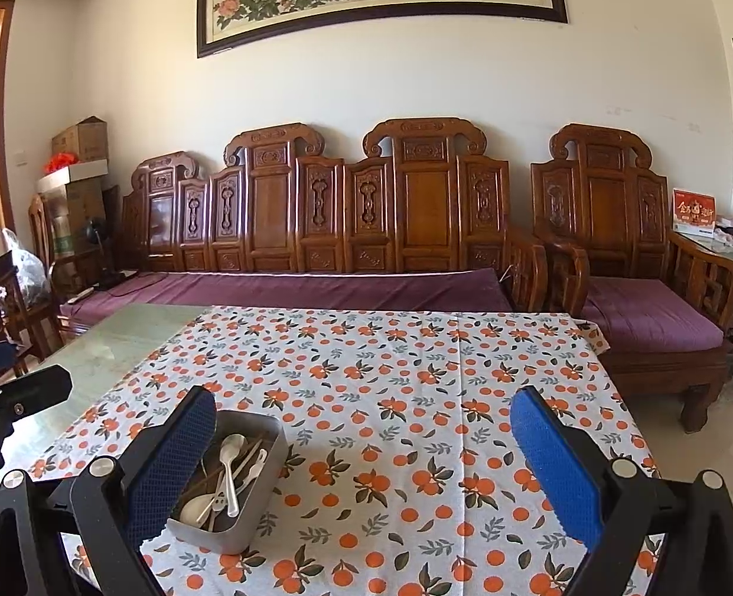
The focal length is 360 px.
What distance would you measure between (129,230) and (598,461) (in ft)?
7.688

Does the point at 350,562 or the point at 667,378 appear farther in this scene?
the point at 667,378

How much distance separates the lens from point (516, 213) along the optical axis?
1471mm

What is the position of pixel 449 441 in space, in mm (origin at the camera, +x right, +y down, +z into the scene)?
(121, 210, 495)

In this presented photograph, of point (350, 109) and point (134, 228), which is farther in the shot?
point (134, 228)

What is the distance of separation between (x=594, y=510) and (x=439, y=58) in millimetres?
1665

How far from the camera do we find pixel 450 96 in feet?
4.454

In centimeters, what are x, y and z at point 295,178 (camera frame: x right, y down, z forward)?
(-32.0, -53.6, 156.1)

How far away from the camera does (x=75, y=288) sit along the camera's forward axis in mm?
1495

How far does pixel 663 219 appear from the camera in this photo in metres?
1.209

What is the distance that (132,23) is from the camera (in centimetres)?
142.4

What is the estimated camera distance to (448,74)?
4.335 feet

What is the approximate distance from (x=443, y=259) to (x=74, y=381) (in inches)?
53.55

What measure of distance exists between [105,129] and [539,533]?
2.712m

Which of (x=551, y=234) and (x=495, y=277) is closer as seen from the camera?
(x=551, y=234)

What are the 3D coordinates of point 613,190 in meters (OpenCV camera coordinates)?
(1.072, -0.458, 1.258)

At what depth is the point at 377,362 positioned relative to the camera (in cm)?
70.7

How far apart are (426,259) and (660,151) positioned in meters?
1.287

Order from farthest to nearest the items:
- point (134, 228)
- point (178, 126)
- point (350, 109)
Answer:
point (134, 228)
point (178, 126)
point (350, 109)

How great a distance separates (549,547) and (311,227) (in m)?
1.482

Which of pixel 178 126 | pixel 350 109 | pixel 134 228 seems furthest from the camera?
pixel 134 228

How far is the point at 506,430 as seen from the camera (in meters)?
0.500

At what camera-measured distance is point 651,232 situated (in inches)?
48.60
